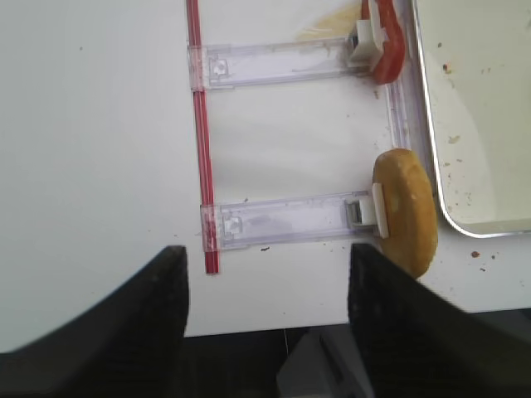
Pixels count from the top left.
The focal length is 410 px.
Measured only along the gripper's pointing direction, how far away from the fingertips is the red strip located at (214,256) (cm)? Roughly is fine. The red strip located at (214,256): 19 centimeters.
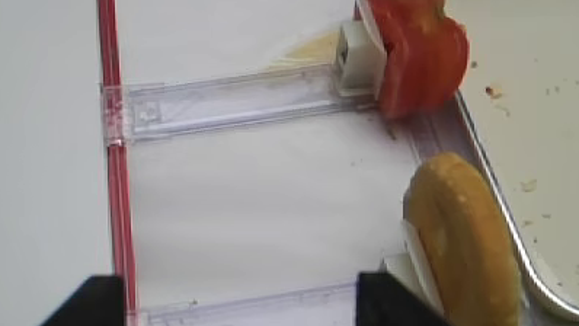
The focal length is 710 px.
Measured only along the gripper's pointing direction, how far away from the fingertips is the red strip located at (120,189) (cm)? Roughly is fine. The red strip located at (120,189): 25 centimeters.
